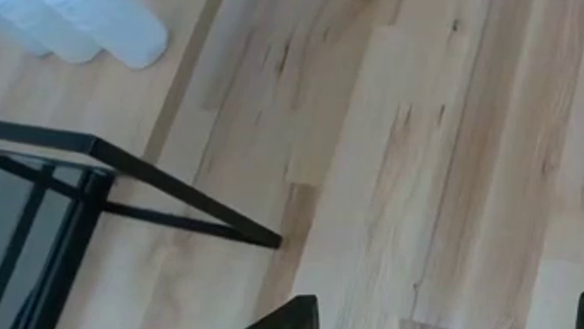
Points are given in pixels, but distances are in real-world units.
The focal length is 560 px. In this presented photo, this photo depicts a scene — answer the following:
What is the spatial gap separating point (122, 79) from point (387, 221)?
19.5 cm

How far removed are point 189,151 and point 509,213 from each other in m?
0.295

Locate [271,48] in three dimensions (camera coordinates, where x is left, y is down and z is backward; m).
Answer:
(0.016, -0.104, -0.529)

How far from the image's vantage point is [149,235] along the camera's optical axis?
511 millimetres

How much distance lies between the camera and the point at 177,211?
0.506m

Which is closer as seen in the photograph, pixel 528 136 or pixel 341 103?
pixel 528 136

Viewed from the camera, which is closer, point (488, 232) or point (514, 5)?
point (488, 232)

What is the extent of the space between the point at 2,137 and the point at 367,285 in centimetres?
23.6

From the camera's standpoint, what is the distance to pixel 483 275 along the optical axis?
347mm

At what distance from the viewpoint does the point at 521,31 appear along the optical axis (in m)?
0.405

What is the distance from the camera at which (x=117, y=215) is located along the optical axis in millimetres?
543

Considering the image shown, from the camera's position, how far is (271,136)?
487 mm

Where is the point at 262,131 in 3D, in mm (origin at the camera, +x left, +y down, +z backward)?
(22, -28, -494)

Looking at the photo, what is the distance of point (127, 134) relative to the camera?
34.5 centimetres

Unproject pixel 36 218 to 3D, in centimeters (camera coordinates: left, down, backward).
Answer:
(23.6, 5.3, -57.1)

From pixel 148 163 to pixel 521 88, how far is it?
256 mm

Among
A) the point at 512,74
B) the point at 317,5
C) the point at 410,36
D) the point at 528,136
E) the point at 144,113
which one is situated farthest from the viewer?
the point at 317,5

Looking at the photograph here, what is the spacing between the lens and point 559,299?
316 mm

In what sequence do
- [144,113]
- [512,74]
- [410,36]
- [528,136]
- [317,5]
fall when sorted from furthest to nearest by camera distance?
[317,5], [410,36], [512,74], [528,136], [144,113]

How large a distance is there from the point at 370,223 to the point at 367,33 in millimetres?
171

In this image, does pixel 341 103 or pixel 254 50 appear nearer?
pixel 341 103

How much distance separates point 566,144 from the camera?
1.159 ft

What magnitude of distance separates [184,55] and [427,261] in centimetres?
20.2
